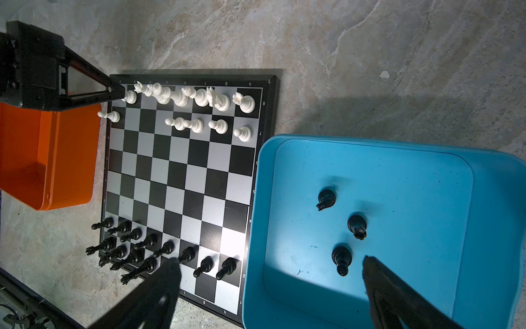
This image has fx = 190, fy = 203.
How far must the jaws travel forward to reach the level of the blue tray at pixel (439, 200)? Answer in inches. Format: JSON
Answer: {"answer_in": 2.9}
I need the distance between the fingertips and the orange tray at pixel (57, 166). Answer in inches. Format: JSON
Answer: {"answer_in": 15.1}
How far does the camera sit from the board at pixel (179, 178)? Answer in inches. Format: JSON
Answer: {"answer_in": 9.9}
In this image, is the white pawn at pixel (220, 125) less than 15 inches from the tips of the fingers? Format: JSON
Answer: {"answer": true}
If the gripper were to line up with the blue tray at pixel (439, 200), would it shift left or right? Format: JSON
Answer: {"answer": "right"}
Is the gripper to the left of the board at pixel (179, 178) in the image? Format: JSON
Answer: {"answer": false}
